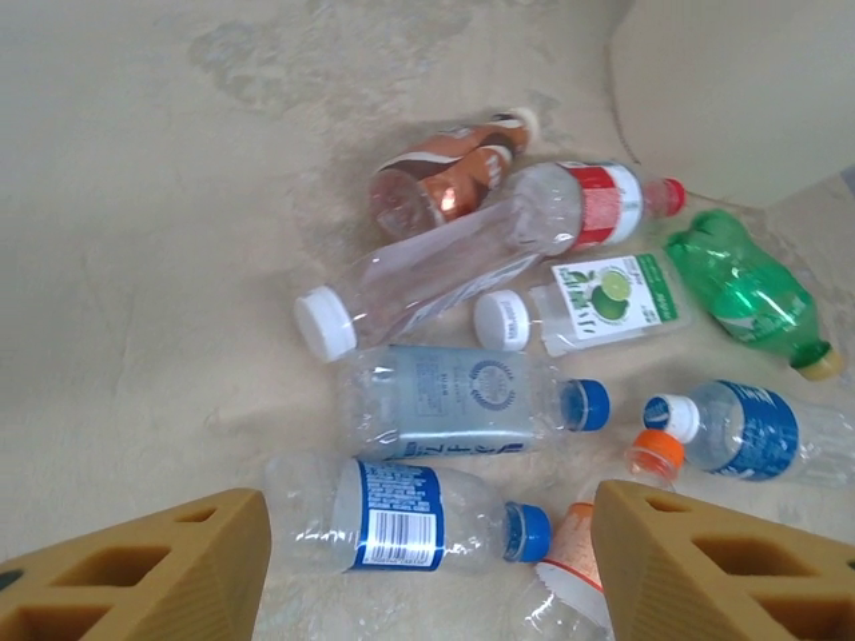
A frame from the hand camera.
What is the true 3D distance from the loose green bottle at (742, 283) to the lime-labelled bottle at (595, 297)?
Answer: ~13.8 cm
What is the true 3D distance from the blue-labelled bottle at (401, 505) to the crumpled blue-capped bottle at (461, 401)?
Answer: ~6.2 cm
What is the true 3D distance from the orange-labelled bottle at (572, 561) to the red-labelled bottle at (601, 200)?
Answer: ~22.1 cm
The lime-labelled bottle at (595, 297) or the crumpled blue-capped bottle at (461, 401): which one is farther away from the camera?
Answer: the lime-labelled bottle
How much jaw opening does the brown-tinted bottle at (448, 180) require?
Answer: ~5.2 cm
